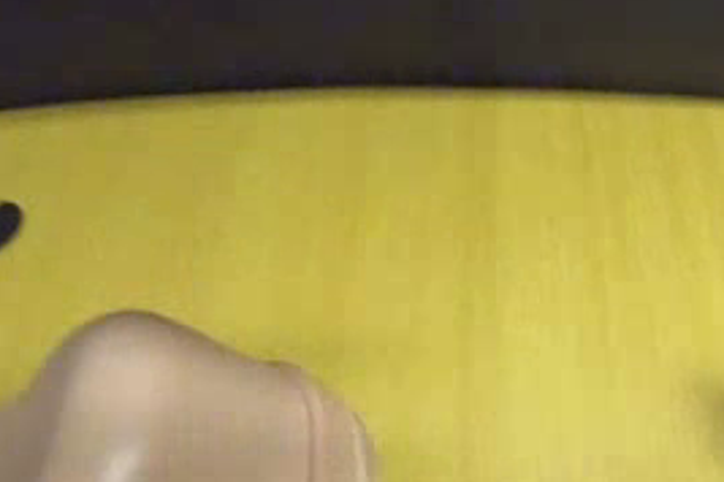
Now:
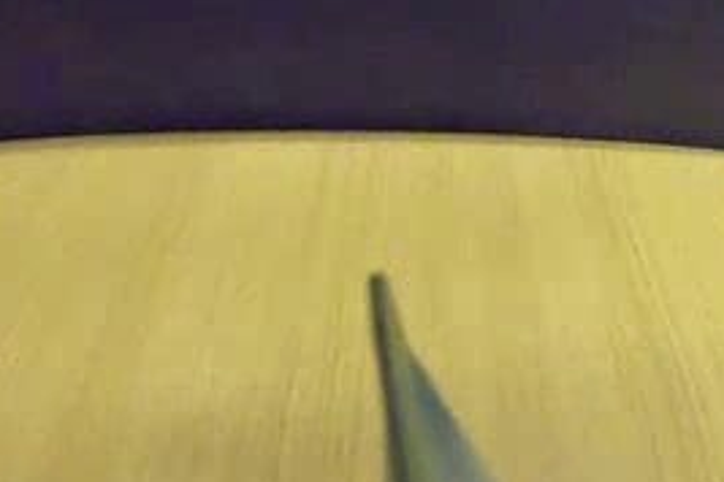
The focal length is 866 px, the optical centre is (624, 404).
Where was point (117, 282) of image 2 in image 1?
[456, 203]
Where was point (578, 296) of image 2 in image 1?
out of view
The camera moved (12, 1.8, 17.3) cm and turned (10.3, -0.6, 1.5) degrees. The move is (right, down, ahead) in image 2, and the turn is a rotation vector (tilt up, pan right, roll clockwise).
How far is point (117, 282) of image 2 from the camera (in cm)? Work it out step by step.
Match in image 1: (456, 203)
Lens distortion: too large to triangulate
Depth ≈ 31.8 cm
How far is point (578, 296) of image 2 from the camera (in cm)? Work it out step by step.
Match in image 1: out of view, so can't triangulate
Depth ≈ 36.1 cm
